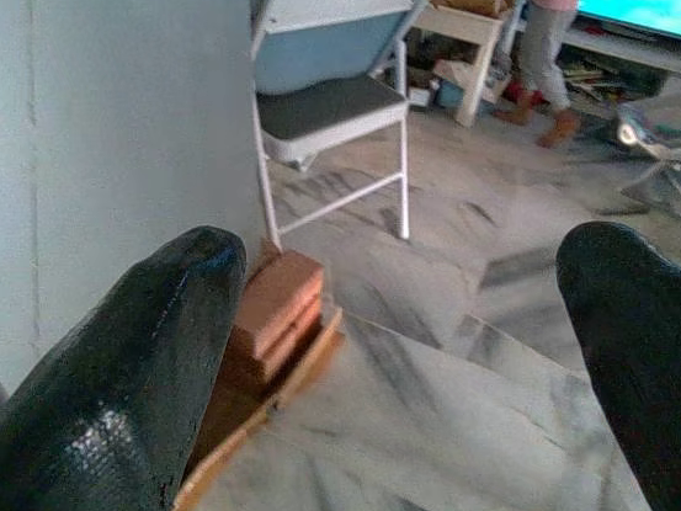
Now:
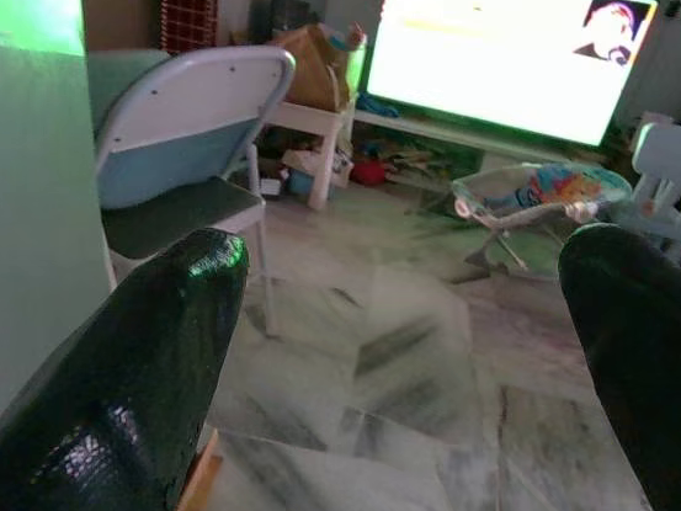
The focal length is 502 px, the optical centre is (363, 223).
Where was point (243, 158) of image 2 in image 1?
[391, 55]
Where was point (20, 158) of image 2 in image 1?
[185, 16]
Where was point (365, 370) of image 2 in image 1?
[490, 284]
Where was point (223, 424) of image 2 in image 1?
[349, 307]
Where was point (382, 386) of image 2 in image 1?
[506, 301]
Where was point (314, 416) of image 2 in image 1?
[433, 317]
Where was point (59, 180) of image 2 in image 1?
[218, 45]
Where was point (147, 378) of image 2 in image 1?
on the gripper
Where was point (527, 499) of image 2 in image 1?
hidden
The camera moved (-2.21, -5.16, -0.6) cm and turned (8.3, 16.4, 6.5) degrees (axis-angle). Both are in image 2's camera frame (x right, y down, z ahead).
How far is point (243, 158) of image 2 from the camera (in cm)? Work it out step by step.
Same point in image 1: (391, 55)
Lens distortion: small
With the camera's turn undone = (391, 55) rotated by (-8.3, -16.4, -6.5) degrees = (232, 135)
Shift in y = 135 - 158 = -23 px
Pixels from centre = 135 - 223 = -88 px
Depth = (focal length * move down - pixels from centre * move ahead) / shift = (502 * (-5.16) - (-88) * (-0.6)) / (-23) = (-2590.32 - 52.8) / (-23) = -2643.12 / (-23) = 114.9 cm
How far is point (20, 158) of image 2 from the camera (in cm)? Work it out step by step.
Same point in image 1: (185, 16)
Lens distortion: small
With the camera's turn undone = (185, 16) rotated by (-8.3, -16.4, -6.5) degrees = (-8, 103)
Shift in y = 103 - 158 = -55 px
Pixels from centre = 103 - 223 = -120 px
Depth = (focal length * move down - pixels from centre * move ahead) / shift = (502 * (-5.16) - (-120) * (-0.6)) / (-55) = (-2590.32 - 72) / (-55) = -2662.32 / (-55) = 48.4 cm
